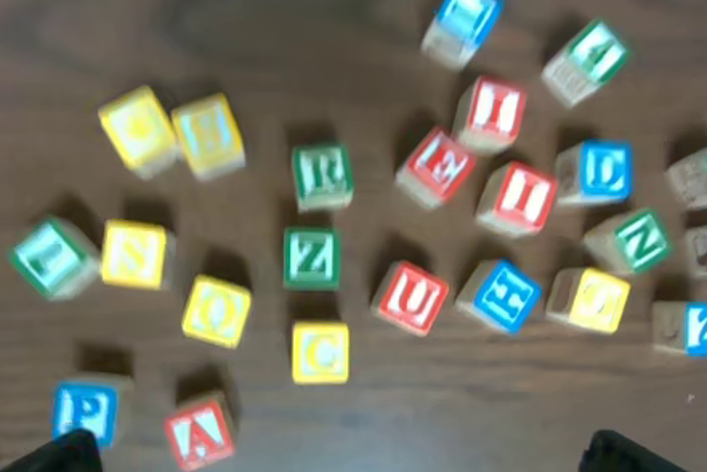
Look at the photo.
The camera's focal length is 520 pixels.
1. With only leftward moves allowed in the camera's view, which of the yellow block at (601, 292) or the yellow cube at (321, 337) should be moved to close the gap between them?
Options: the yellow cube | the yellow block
the yellow block
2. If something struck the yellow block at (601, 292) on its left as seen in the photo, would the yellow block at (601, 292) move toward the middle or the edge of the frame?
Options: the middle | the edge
the edge
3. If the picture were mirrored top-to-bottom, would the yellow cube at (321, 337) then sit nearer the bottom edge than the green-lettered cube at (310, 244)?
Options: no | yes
no
